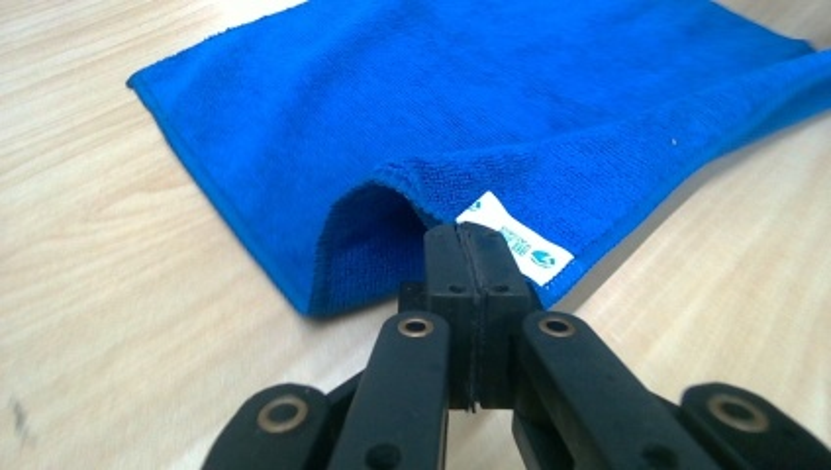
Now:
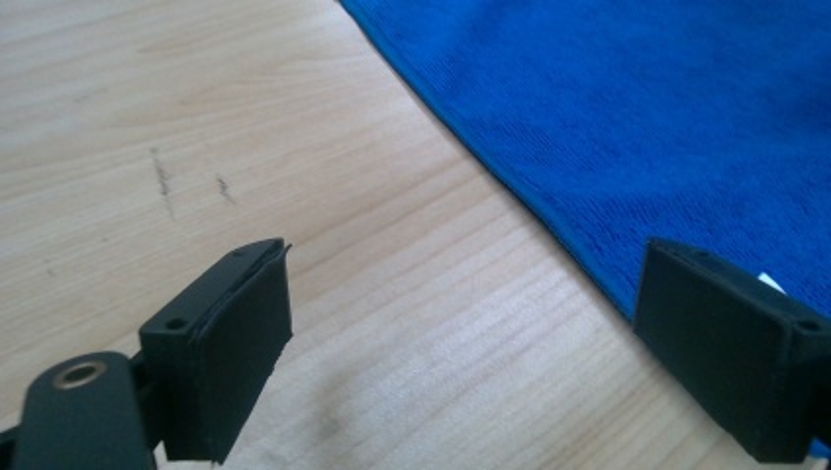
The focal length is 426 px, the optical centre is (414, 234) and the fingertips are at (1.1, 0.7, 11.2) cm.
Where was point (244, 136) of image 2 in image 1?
[54, 327]
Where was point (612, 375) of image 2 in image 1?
out of view
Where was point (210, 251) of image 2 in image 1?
out of view
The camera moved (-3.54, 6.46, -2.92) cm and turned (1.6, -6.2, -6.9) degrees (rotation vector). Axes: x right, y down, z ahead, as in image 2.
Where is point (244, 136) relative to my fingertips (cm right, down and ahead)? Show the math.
Match in image 1: (54, 327)
Lens distortion: small
With the camera's turn undone = (54, 327) rotated by (-1.6, 6.2, 6.9) degrees = (117, 293)
Disparity in y = 293 − 136 = 157 px
Pixels from centre = 293 − 234 = 59 px
Depth = (focal length × move down − pixels from centre × move ahead) ÷ disparity = (426 × 6.46 − 59 × (-2.92)) ÷ 157 = (2751.96 − (-172.28)) ÷ 157 = 2924.24 ÷ 157 = 18.6 cm
Right of the camera = (x − centre x) × depth ÷ focal length = (244 − 414) × 18.6 ÷ 426 = -7.4 cm
Down from the camera = (y − centre y) × depth ÷ focal length = (136 − 234) × 18.6 ÷ 426 = -4.3 cm
From the fingertips = (right, down, depth) − fingertips = (-7.4, -4.3, 18.6) − (1.1, 0.7, 11.2) = (-8.5, -5.0, 7.4) cm
Would closing now pinch that exact spot? no
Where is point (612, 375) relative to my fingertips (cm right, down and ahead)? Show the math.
Match in image 1: out of view, so can't triangulate
Estimated depth ≈ 12.6 cm
Right of the camera = (x − centre x) × depth ÷ focal length = (612 − 414) × 12.6 ÷ 426 = 5.9 cm
Down from the camera = (y − centre y) × depth ÷ focal length = (375 − 234) × 12.6 ÷ 426 = 4.2 cm
From the fingertips = (right, down, depth) − fingertips = (5.9, 4.2, 12.6) − (1.1, 0.7, 11.2) = (4.8, 3.5, 1.4) cm
Would closing now pinch that exact spot? no
